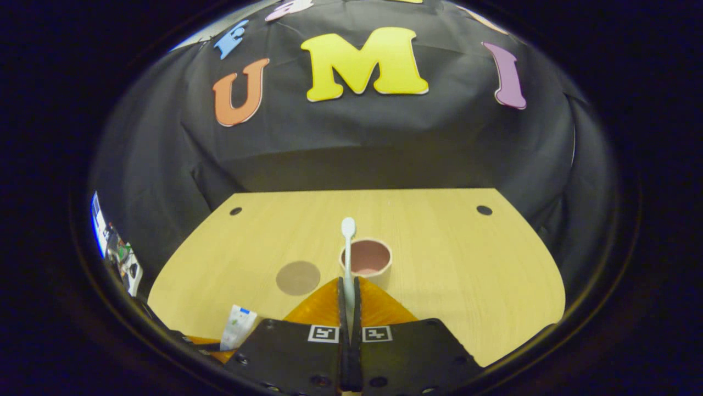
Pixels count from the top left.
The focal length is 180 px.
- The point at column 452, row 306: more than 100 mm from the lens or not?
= Yes.
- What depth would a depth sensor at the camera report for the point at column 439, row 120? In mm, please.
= 391
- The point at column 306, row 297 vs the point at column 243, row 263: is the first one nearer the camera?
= Yes.
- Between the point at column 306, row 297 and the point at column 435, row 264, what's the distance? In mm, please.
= 260
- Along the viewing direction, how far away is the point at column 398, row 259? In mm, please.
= 338
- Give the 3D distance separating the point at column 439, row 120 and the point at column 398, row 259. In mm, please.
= 418
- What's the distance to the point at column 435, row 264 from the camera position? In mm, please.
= 309
